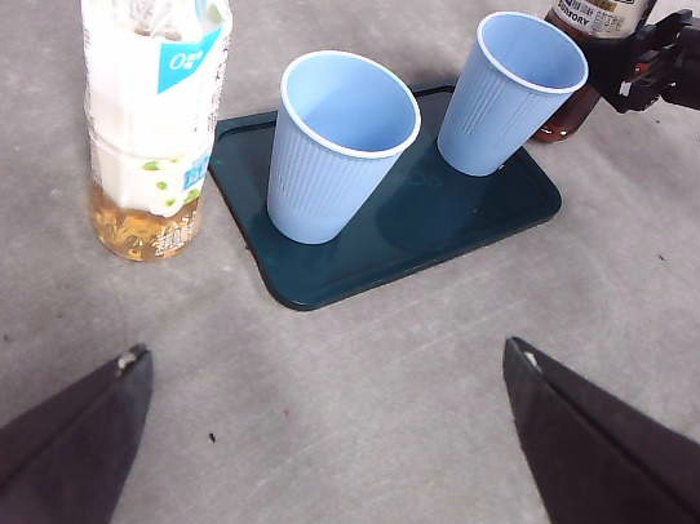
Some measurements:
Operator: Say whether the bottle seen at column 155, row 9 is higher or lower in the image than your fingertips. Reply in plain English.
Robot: In the image, the bottle seen at column 155, row 9 appears higher than the fingertips.
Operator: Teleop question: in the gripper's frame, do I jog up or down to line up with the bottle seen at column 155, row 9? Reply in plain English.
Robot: In the gripper frame, pointing straight at the bottle seen at column 155, row 9 requires the gripper to move up.
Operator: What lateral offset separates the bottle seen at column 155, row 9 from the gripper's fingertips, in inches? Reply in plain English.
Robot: The TCP must translate sideways to align with the bottle seen at column 155, row 9, by 2.8 in left.
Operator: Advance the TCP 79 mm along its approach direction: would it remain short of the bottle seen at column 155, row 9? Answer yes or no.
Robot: Yes.
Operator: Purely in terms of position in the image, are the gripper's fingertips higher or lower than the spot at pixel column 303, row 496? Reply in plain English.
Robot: The gripper's fingertips are higher in the image.
